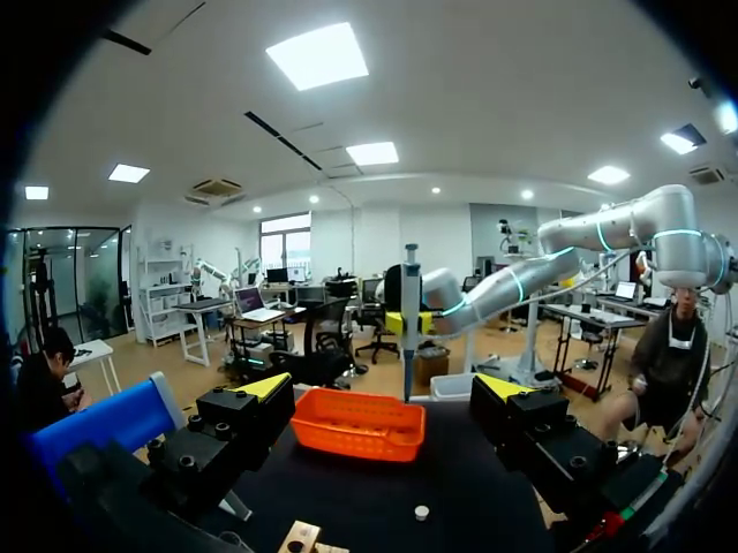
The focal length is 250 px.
Operator: Between the bin at (x=358, y=421) and the pipette at (x=409, y=323), which is at greater depth?
Robot: The bin
Operator: How far from the camera would you say the point at (x=581, y=309) is?
Robot: 1.75 m
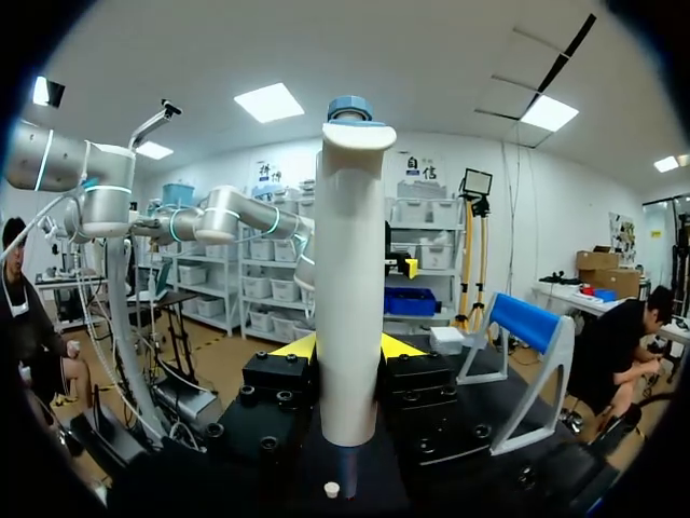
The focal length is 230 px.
Operator: Between the point at (x=220, y=325) and the point at (x=194, y=203), which is at greater depth?
Robot: The point at (x=194, y=203)
Operator: How far from the camera would you say the point at (x=412, y=92) is?
Robot: 1.74 m
